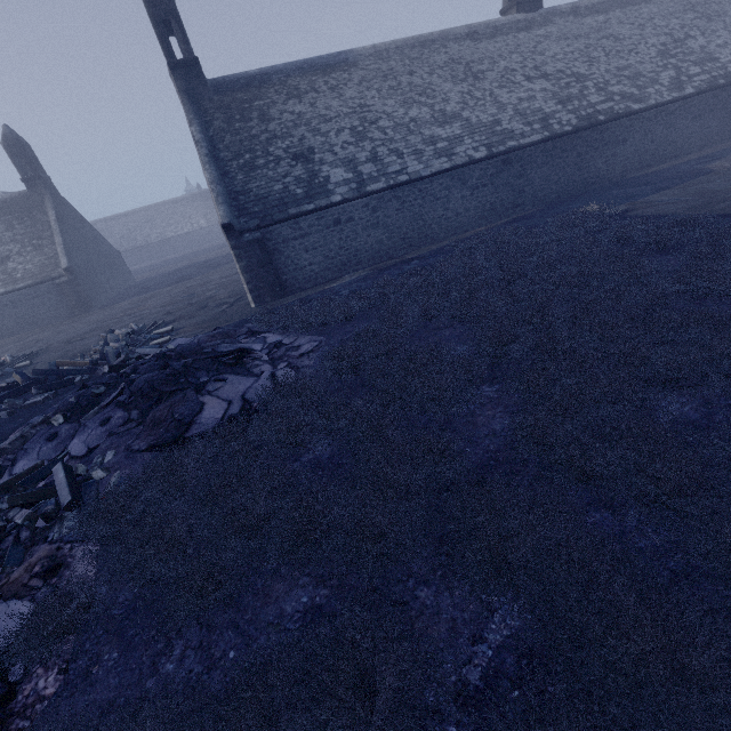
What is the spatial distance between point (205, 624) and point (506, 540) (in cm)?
306

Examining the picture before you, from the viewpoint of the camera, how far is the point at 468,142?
1620 centimetres

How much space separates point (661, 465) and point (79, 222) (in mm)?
40691

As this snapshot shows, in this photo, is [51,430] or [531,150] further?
[531,150]

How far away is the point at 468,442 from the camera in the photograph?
4.94 meters

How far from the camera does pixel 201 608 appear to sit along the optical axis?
351cm

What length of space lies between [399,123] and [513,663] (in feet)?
62.2

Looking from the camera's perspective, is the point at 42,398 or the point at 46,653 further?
the point at 42,398

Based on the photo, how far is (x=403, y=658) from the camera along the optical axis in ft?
8.91

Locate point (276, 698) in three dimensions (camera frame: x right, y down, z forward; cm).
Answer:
(-61, 229, 251)

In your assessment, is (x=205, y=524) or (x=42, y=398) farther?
(x=42, y=398)

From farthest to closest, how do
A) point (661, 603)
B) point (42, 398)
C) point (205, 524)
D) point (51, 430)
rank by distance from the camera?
point (42, 398)
point (51, 430)
point (205, 524)
point (661, 603)

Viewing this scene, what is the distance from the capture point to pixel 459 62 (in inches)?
734

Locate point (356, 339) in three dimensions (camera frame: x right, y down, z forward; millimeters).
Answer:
(-196, -589, 8383)

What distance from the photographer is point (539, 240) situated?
439 inches

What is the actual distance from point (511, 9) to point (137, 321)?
2685 cm

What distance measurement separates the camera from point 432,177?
15.7 m

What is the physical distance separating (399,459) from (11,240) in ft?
116

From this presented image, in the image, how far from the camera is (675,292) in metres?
6.81

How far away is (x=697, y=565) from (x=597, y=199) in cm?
1769

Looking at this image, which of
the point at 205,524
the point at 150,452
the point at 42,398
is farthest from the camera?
the point at 42,398

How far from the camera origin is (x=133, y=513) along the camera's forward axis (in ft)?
16.5

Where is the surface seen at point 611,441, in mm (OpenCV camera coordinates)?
(2781, 858, 4129)
